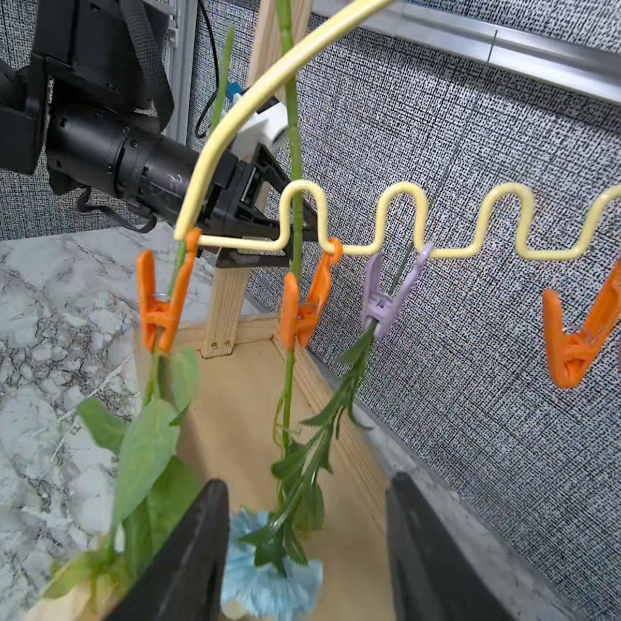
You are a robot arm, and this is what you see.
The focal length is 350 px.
<question>What forward distance along the tool axis separates the fingertips from the orange clip at 572,350?
Options: 93 millimetres | 254 millimetres | 153 millimetres</question>
<answer>93 millimetres</answer>
<question>Relative to where the hand is now, is the orange clip at 572,350 left or right?
Options: right | left</question>
<answer>right</answer>
